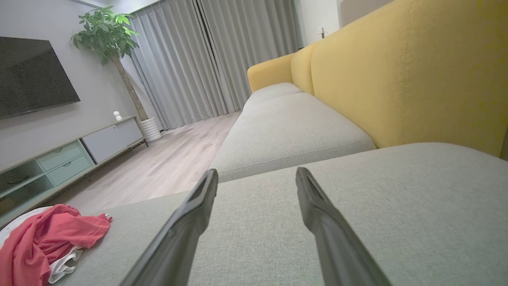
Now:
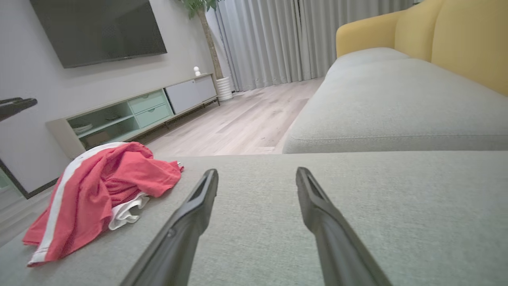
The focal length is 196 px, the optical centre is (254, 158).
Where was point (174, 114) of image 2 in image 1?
[96, 164]
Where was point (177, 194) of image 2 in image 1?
[108, 240]
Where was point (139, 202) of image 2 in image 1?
[74, 255]
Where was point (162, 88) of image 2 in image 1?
[78, 138]
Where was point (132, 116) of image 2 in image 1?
[44, 175]
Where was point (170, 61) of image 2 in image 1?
[85, 109]
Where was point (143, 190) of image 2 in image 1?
[76, 244]
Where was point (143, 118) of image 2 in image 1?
[57, 175]
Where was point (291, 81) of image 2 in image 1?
[218, 115]
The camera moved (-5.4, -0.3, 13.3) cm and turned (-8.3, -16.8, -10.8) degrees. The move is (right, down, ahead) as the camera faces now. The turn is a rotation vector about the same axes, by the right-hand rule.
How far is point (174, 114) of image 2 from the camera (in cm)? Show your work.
Same point in image 1: (96, 164)
Lens distortion: small
Without the rotation = (96, 164) rotated by (8.3, 16.8, 10.8) degrees = (177, 116)
Shift in x = 177 - 174 = 3 px, too small to triangulate
Depth ~ 235.3 cm
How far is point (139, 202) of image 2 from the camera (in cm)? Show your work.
Same point in image 1: (74, 255)
Lens distortion: too large to triangulate
Depth ~ 29.3 cm
